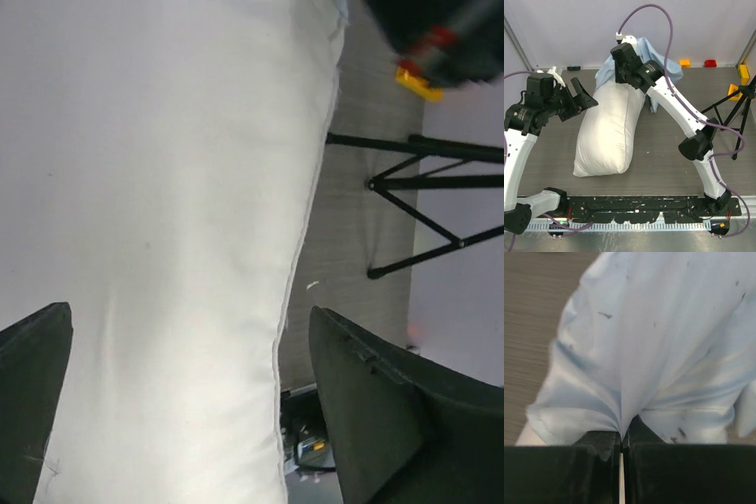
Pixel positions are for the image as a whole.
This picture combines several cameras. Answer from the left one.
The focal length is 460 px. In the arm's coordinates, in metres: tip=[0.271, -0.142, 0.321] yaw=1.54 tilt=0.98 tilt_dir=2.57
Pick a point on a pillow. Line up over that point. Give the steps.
Pillow: pixel (118, 190)
Where the gripper would land: (105, 286)
Offset right in the image ≈ 0.007 m
Offset up in the image ≈ 0.042 m
Image right, in the arm's axes = (cos(yaw), sin(yaw)) = (cos(1.54), sin(1.54)) = (0.031, 1.000)
Image up, in the arm's axes = (-sin(yaw), cos(yaw)) = (-1.000, 0.031)
Move = offset right × image right + offset up × image up = 0.007 × (0.031, 1.000) + 0.042 × (-1.000, 0.031) = (-0.042, 0.008) m
New position = tip + move = (0.271, -0.142) + (-0.042, 0.008) = (0.229, -0.134) m
Distance to move = √((-0.042)² + 0.008²) = 0.043 m
Lined up already (within 0.02 m)? 0.043 ≥ 0.02, so no
